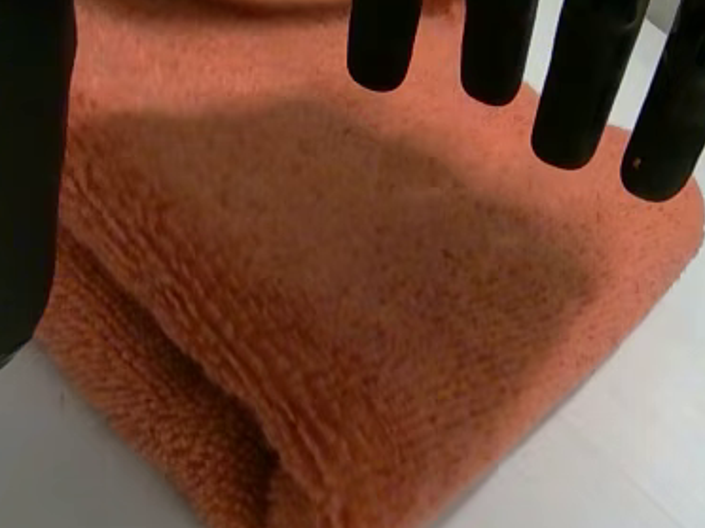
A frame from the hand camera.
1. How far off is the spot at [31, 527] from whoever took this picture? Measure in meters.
About 0.114 m from the camera.
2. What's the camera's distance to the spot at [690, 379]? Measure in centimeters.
Around 23.4 cm.
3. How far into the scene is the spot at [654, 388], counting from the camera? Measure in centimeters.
I'd say 22.0 cm.
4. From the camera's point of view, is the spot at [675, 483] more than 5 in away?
yep
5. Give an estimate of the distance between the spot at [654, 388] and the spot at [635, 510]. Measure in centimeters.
They're about 5.2 cm apart.
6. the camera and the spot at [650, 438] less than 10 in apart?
yep
